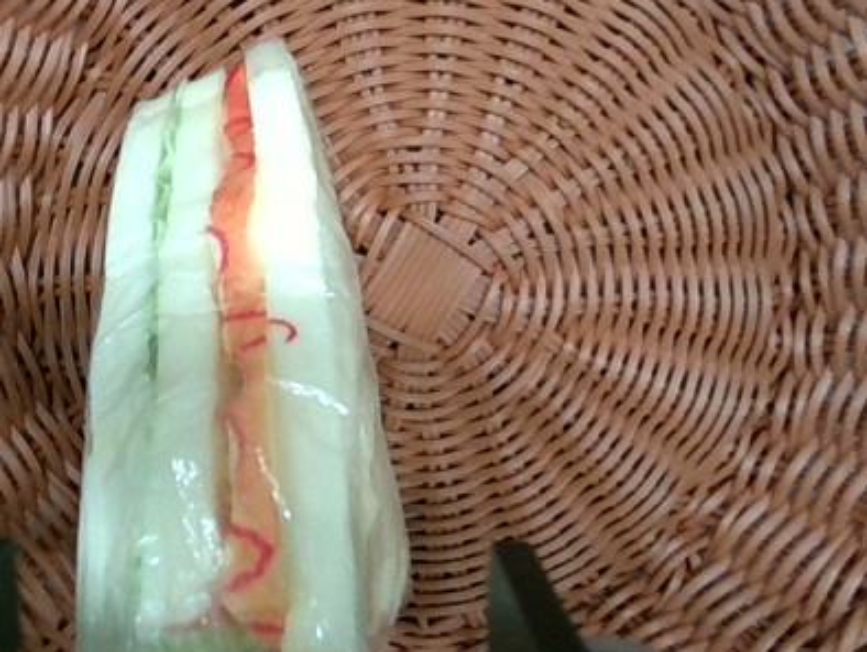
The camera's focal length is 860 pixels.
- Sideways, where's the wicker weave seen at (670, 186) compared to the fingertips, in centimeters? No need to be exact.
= 11 to the right
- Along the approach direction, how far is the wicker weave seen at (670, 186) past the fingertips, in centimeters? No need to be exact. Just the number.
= 8
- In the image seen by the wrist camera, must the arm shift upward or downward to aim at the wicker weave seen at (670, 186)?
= up
